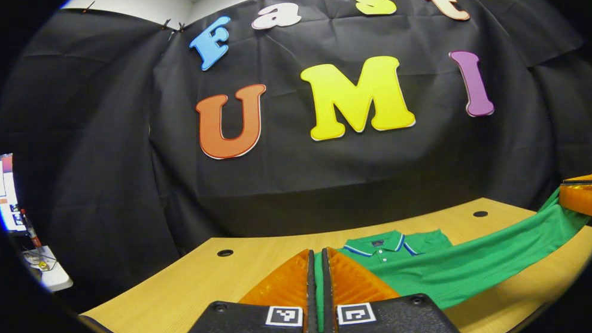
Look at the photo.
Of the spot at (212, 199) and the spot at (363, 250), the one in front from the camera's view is the spot at (363, 250).
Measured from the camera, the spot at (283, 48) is 0.621 m away.
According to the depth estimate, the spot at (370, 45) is 0.547 m from the camera.
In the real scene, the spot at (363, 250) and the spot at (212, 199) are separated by 0.548 m, point to point.
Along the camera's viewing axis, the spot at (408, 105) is 0.529 m out.
